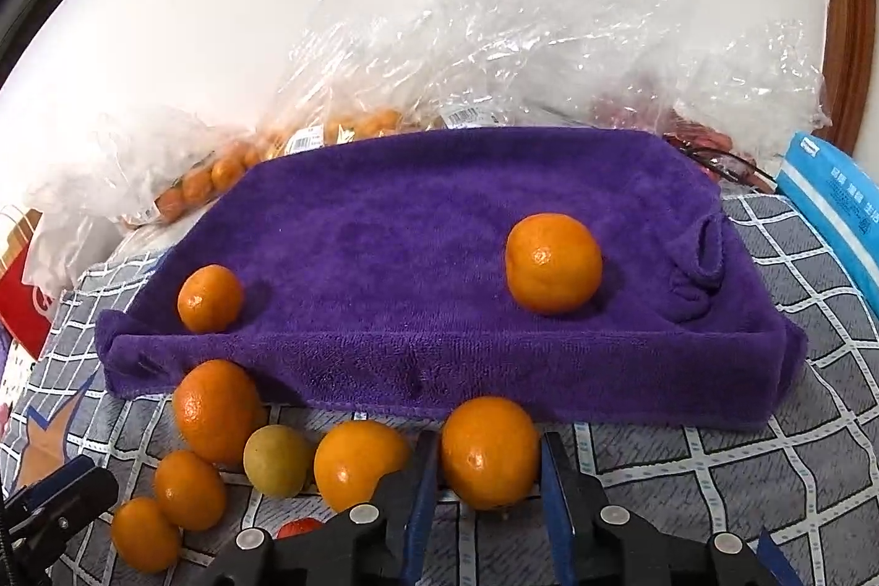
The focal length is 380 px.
Wider than 7 cm? I mean the round orange at (552, 255). (yes/no)
No.

What's the z-distance of the purple towel from the camera?
About 20.6 cm.

Can you measure the yellow-green fruit at (278, 456) to the purple towel at (364, 252)?
About 13.1 cm.

